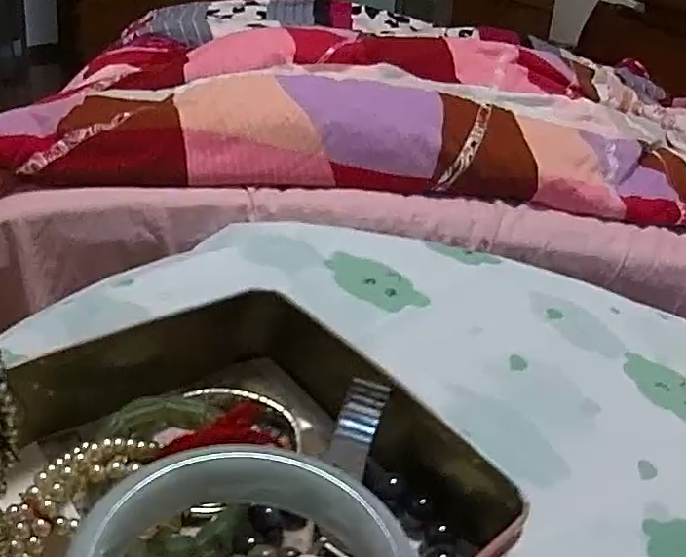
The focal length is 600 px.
Which is nearest the camera out of the tin seen at column 461, row 469 and the spot at column 504, row 166? Answer: The tin seen at column 461, row 469
What's the depth to the spot at column 673, row 49? Answer: 197.9 cm
Taking the spot at column 35, row 439 as the closer one, how much farther is the spot at column 536, row 414? Answer: 7.4 cm
The spot at column 533, row 512 — depth? Answer: 22.6 cm
What is the Euclidean distance between the spot at column 536, row 414 and the tin seen at column 461, row 469? Answer: 9.9 cm
How far is the spot at column 158, row 382 from where the picture was taken? Answer: 24.0 cm
how far between the spot at column 533, row 512 and the spot at column 158, row 382 Answer: 16.8 cm
